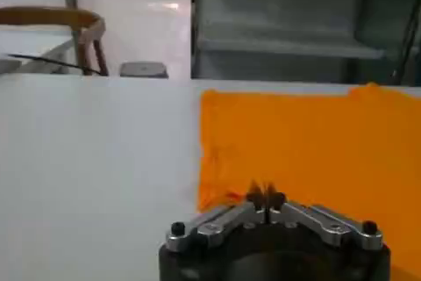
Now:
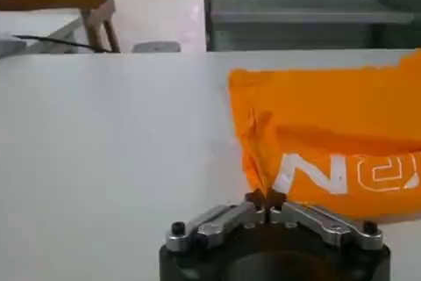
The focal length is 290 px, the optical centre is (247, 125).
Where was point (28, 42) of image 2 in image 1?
[22, 61]
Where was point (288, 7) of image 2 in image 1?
[269, 38]
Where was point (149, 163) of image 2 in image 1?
[129, 176]
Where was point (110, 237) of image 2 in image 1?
[92, 234]
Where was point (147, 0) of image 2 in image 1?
[137, 22]
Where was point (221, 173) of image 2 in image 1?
[189, 186]
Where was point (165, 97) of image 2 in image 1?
[147, 119]
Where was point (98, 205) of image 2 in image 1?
[84, 209]
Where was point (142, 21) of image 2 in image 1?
[131, 41]
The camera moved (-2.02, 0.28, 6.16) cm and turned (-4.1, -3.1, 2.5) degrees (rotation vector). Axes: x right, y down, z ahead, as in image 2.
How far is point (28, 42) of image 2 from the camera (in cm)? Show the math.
In image 1: (22, 61)
Lens distortion: small
With the camera's turn undone = (22, 61) rotated by (4.1, 3.1, -2.5) degrees = (40, 51)
Disparity in x = 40 - 28 = 12 px
Pixels from centre = 40 - 247 = -207 px
Depth = (focal length * move right - pixels from centre * move ahead) / disparity = (290 * (-2.02) - (-207) * 6.16) / 12 = (-585.8 - (-1275.12)) / 12 = 689.32 / 12 = 57.4 cm
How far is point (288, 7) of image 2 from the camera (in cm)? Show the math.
In image 1: (269, 38)
Lens distortion: small
With the camera's turn undone = (269, 38) rotated by (4.1, 3.1, -2.5) degrees = (281, 13)
Disparity in x = 281 - 288 = -7 px, too small to triangulate
Estimated depth: about 131.5 cm
